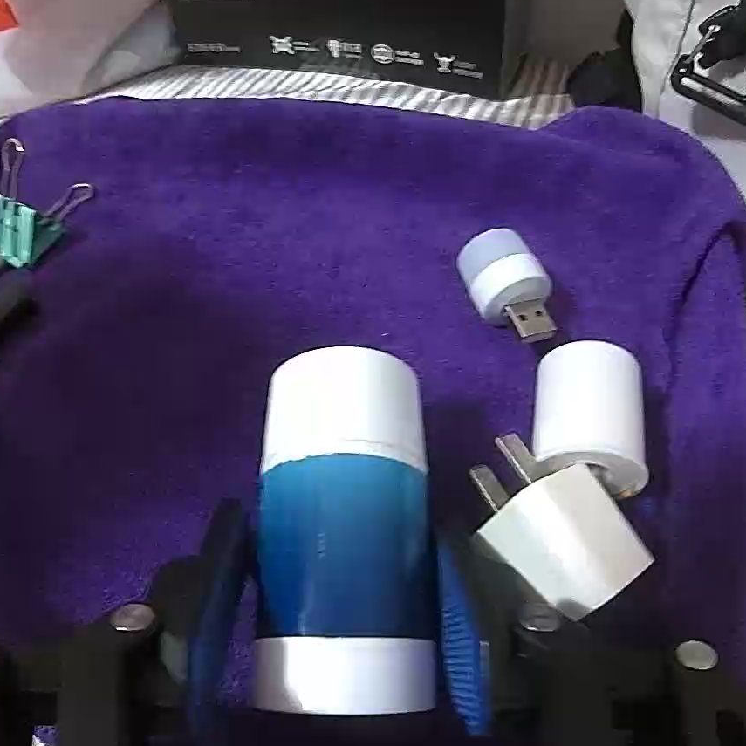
Query: Relative position in the image: is the white roll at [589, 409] right or left of the purple towel at [245, 236]?
Result: right
Query: Given that the blue-and-white plastic cylinder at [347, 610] won't move, must the white roll go left or right to reach it?
Result: left
Query: Would a robot that picked up the white plug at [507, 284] and carried it to the blue-and-white plastic cylinder need to move it farther from the camera or closer to the camera?
Result: closer
Query: in this photo, which way does the purple towel at [245, 236] have to slide to end up at the white plug: right or left?
Result: right
